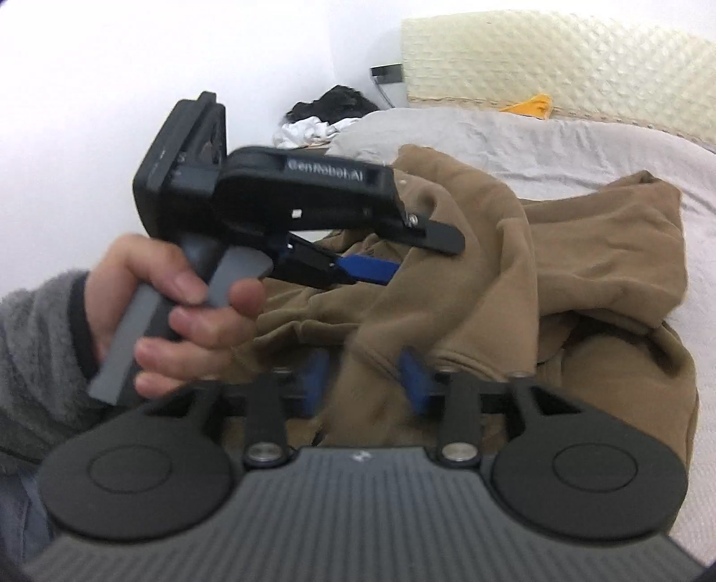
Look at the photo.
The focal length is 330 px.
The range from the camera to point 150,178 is 0.133 meters.
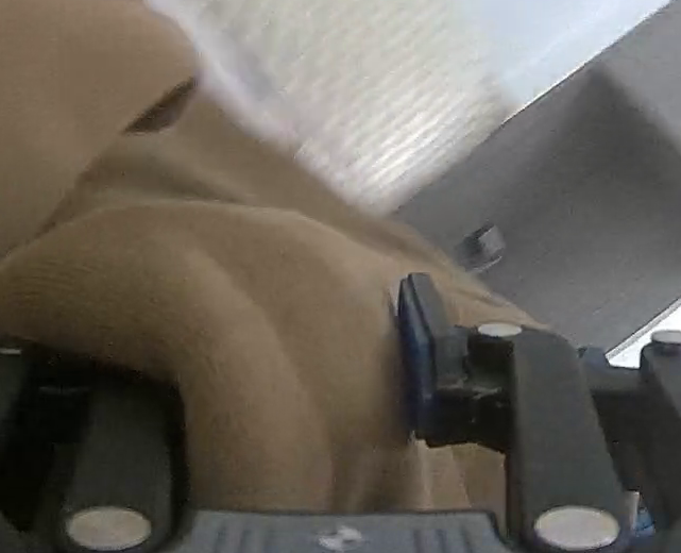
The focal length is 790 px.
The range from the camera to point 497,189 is 2.007 meters.
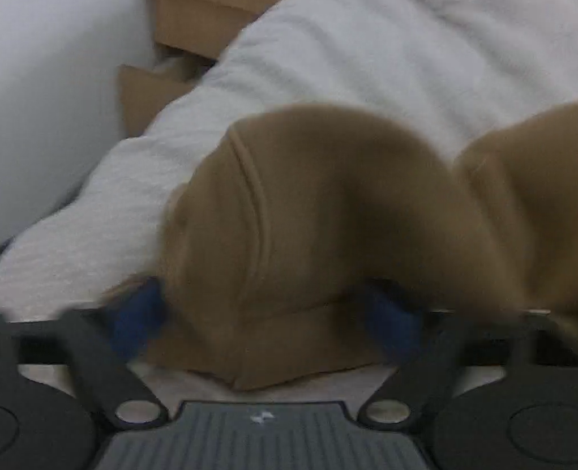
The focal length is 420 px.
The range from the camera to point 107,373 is 0.071 meters.
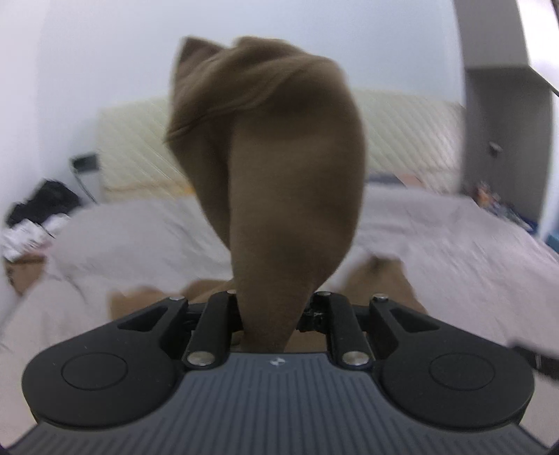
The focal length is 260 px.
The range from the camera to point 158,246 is 0.687 meters.
